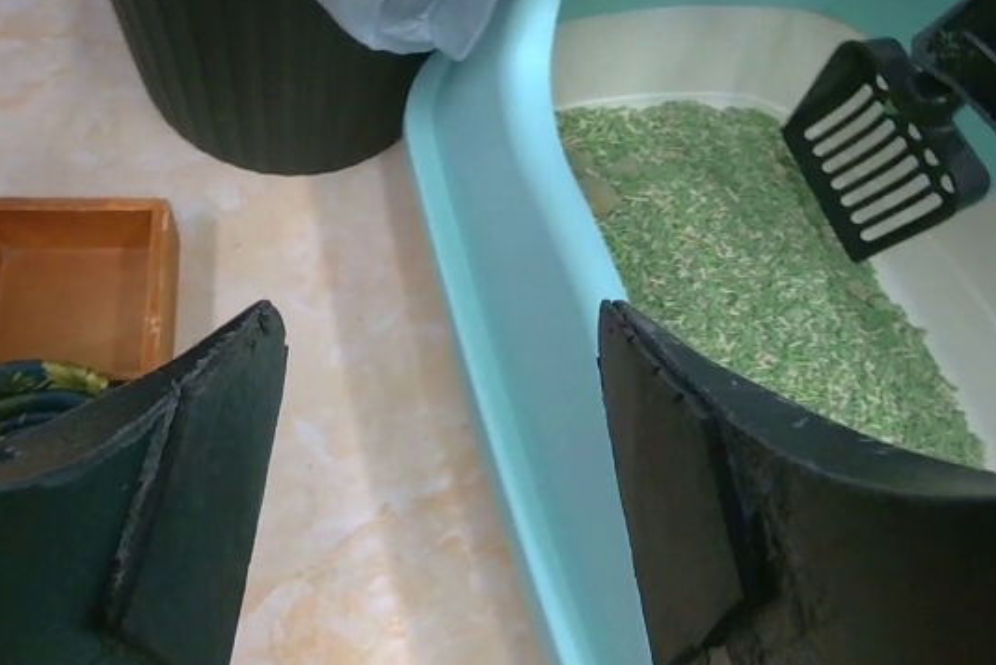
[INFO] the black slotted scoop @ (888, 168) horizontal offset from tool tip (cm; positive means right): +22.7
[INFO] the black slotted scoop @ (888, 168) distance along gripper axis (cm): 18.0
